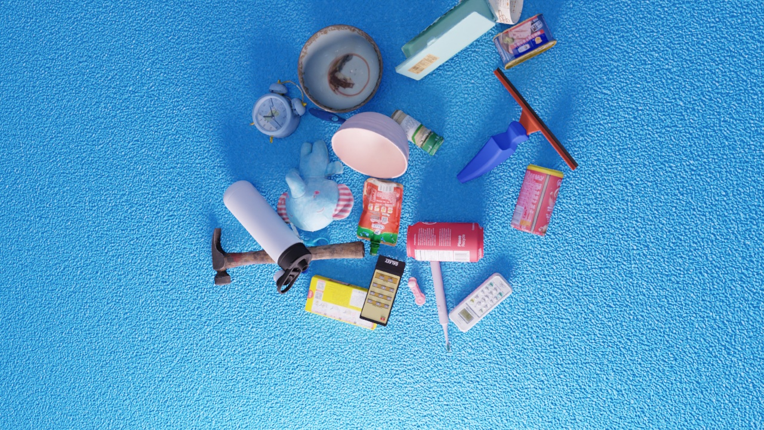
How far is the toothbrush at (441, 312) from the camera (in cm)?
108.9
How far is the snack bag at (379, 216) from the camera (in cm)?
108.8
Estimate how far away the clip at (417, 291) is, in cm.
109.8
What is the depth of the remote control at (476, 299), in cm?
107.3
